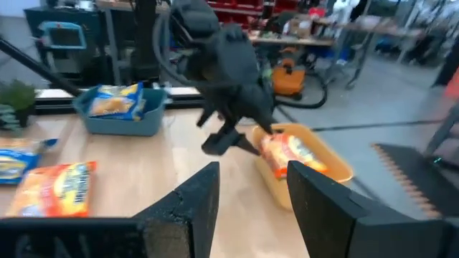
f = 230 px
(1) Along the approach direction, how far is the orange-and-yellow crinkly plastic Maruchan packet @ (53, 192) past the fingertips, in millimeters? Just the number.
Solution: 213
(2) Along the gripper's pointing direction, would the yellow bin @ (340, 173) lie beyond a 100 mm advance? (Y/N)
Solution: Y.
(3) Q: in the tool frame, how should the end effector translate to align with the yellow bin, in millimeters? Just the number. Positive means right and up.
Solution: 193, -169
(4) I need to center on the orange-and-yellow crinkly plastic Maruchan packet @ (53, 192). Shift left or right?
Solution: left
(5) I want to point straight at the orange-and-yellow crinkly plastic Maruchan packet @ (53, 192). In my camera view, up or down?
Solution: down
